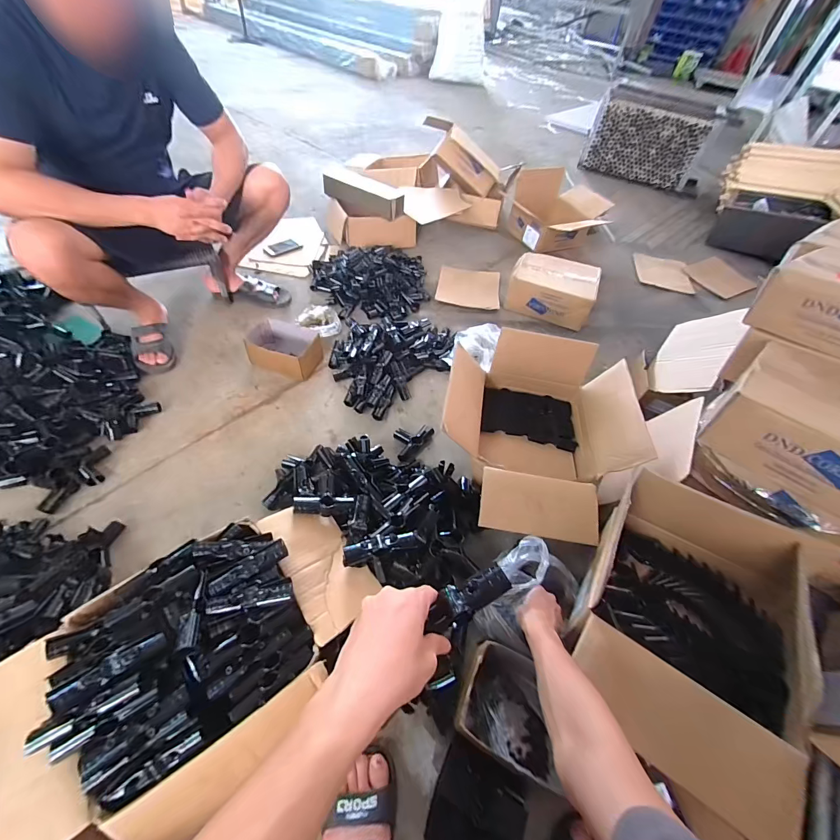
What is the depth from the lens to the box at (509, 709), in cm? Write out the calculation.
Edges: (482, 643), (562, 796)
True size parallel to the image plane: about 30.3 cm
Size in pixels = sqrt((562 - 482)^2 + (796 - 643)^2) = 173 px
Focal length: about 360 px
Depth = focal length * true size / size in pixels = 360 * 30.3 / 173 = 63.1 cm
